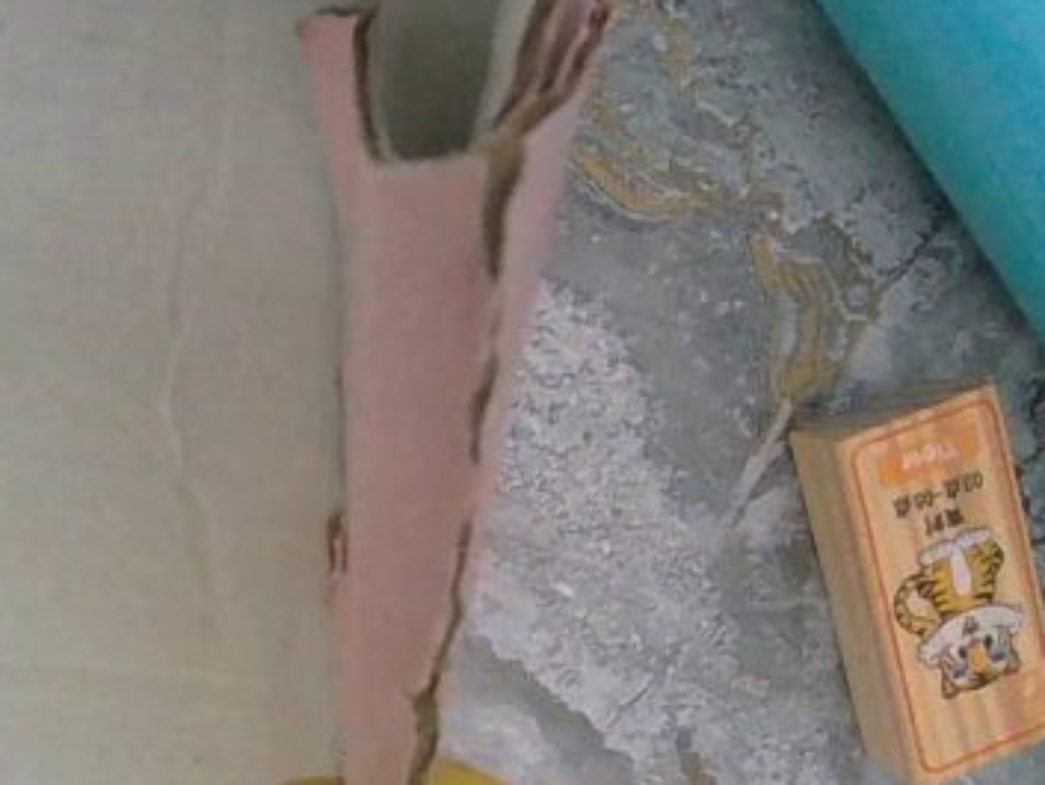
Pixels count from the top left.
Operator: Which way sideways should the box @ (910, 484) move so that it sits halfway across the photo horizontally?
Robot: left
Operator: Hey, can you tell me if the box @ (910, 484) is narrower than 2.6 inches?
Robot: yes
